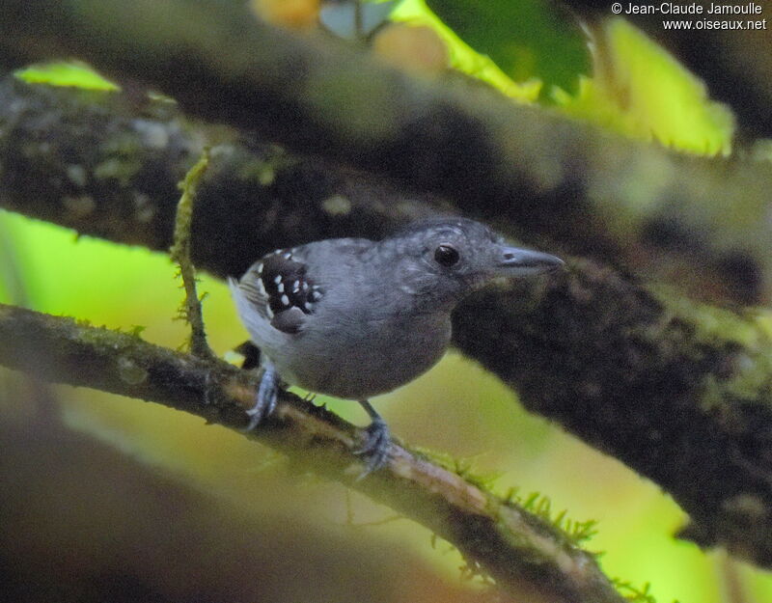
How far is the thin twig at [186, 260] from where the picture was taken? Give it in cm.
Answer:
The thin twig at [186, 260] sits about 28.2 cm away.
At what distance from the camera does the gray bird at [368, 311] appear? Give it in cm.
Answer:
It's roughly 32.3 cm from the lens.
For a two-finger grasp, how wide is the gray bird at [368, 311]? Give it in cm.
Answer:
About 6.4 cm, judging by the image.
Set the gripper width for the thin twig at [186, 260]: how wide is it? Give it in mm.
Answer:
Around 4 mm, I'd say.
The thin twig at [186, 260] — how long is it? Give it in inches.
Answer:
Best guess, 2.0 in.
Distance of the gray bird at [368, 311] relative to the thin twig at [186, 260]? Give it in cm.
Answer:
Approximately 6.1 cm.
